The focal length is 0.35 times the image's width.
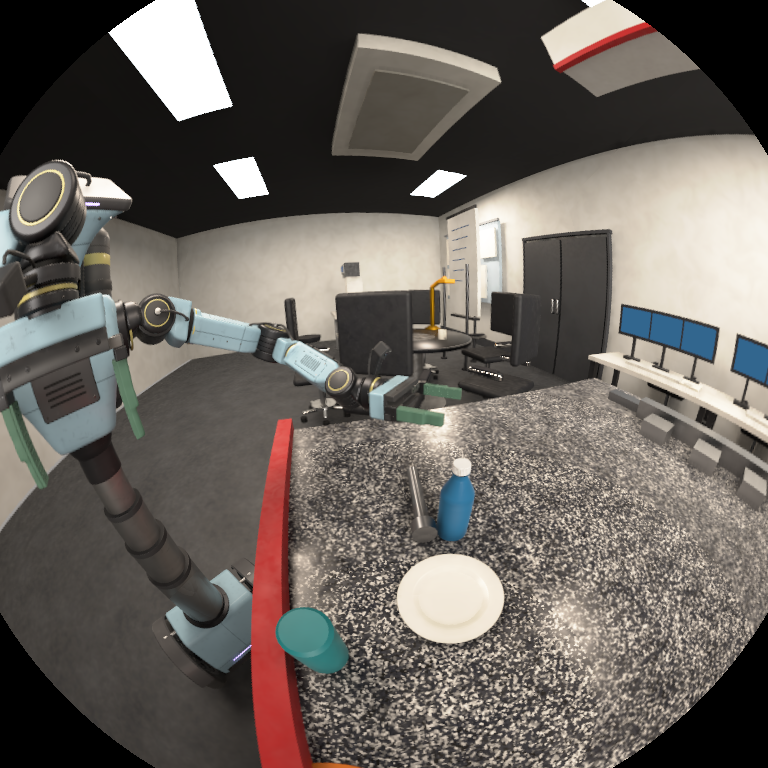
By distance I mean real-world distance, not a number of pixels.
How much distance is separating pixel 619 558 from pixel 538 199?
496.8 cm

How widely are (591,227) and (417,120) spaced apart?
266.2 centimetres

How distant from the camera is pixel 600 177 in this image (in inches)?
78.26

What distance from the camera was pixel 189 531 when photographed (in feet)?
4.014

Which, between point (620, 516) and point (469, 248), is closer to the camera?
point (620, 516)

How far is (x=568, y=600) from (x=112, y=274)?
6.146 m

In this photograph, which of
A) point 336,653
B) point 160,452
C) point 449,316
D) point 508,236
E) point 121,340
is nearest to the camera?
point 121,340

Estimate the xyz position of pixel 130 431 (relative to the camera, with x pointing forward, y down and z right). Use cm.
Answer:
(235.6, 61.6, -328.8)

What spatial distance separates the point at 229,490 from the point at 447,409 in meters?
1.664

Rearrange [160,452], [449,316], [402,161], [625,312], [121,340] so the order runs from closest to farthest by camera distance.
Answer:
[121,340] < [625,312] < [160,452] < [402,161] < [449,316]

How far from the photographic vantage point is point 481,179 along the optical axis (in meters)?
3.735

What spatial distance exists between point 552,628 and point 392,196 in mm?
6548

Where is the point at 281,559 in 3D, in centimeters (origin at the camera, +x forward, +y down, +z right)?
(37.8, 30.7, -17.9)

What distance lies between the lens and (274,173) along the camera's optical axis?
3.182 m

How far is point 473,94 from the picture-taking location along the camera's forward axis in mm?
1301

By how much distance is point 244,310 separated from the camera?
6.226 m

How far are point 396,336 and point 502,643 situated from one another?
146.2 centimetres

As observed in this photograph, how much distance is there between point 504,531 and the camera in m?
0.463

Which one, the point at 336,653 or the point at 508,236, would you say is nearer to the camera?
the point at 336,653

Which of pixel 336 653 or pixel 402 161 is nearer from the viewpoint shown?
pixel 336 653

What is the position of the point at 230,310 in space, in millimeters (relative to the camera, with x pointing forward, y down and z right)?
(6117, -1933, -4036)

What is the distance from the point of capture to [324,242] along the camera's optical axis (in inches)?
243.93

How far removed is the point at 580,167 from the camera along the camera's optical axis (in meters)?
2.206
